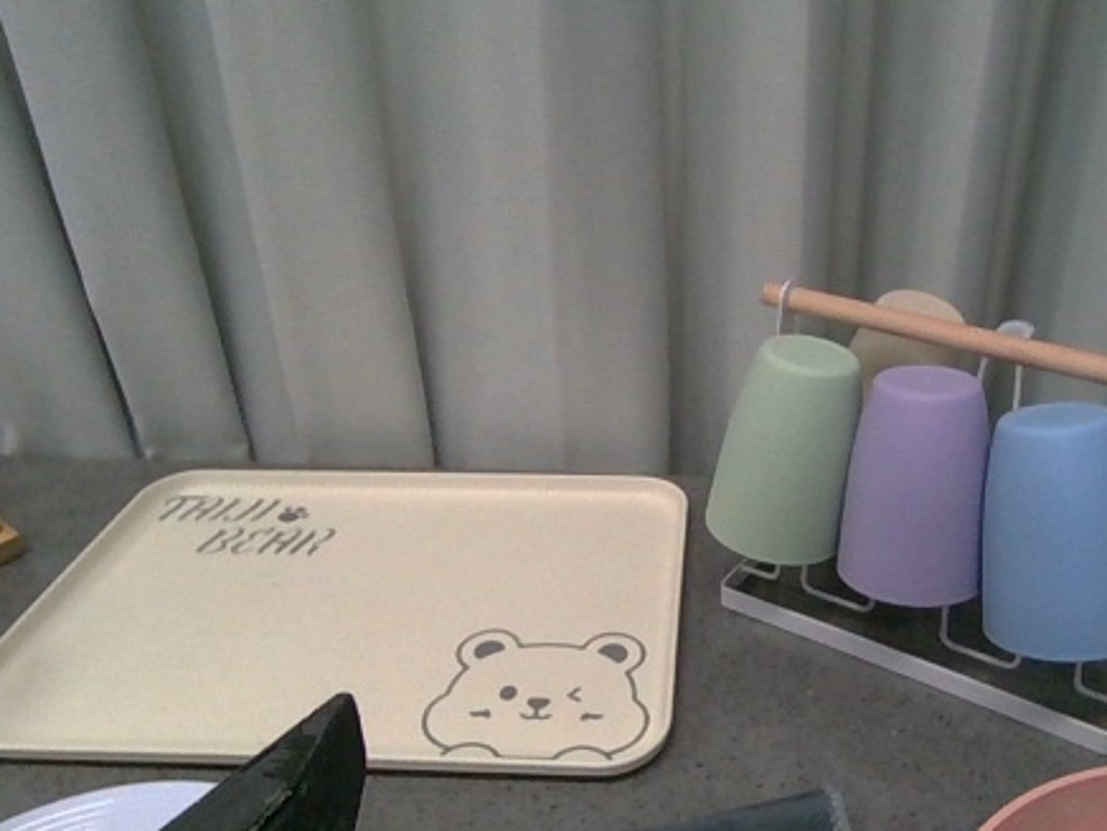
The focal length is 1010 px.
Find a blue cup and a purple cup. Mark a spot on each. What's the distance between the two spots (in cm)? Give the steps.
Blue cup: pixel (1067, 595), depth ≈ 45.5 cm
Purple cup: pixel (910, 529), depth ≈ 49.3 cm
Gap across the image ≈ 6.9 cm
Depth gap = 49.3 − 45.5 = 3.8 cm
Distance = √(gap across the image² + depth gap²) = √(6.9² + 3.8²) = 7.9 cm
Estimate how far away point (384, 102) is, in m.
0.638
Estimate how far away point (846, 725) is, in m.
0.521
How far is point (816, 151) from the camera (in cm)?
63.0
